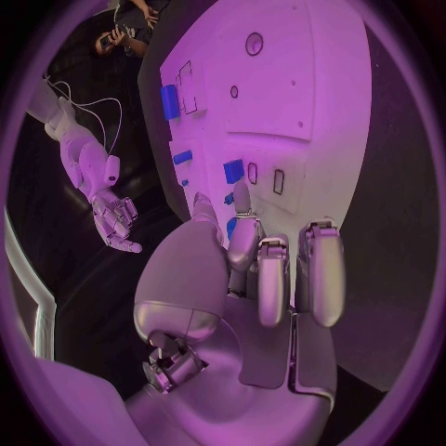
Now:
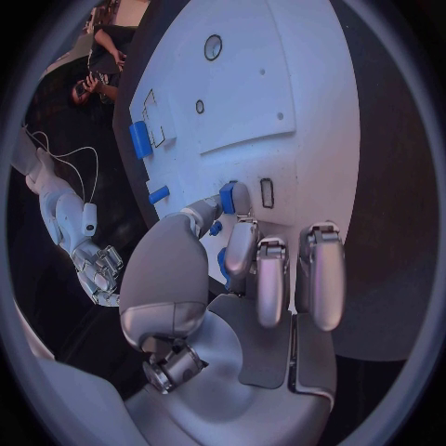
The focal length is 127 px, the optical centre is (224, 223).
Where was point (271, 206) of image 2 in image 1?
[280, 193]
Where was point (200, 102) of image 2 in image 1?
[235, 88]
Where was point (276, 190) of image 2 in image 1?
[286, 182]
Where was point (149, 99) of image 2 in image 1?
[185, 69]
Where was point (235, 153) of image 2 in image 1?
[258, 141]
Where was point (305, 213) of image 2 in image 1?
[306, 207]
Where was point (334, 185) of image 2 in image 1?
[333, 193]
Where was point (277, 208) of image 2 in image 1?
[284, 196]
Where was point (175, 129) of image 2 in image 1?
[207, 102]
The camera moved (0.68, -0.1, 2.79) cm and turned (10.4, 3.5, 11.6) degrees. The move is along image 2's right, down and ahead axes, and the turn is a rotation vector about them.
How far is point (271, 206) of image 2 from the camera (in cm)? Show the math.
Match in image 1: (280, 193)
Lens distortion: too large to triangulate
Depth by eye ~ 11.5 cm
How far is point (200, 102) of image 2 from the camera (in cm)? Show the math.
Match in image 1: (235, 88)
Lens distortion: too large to triangulate
Depth by eye ~ 10.9 cm
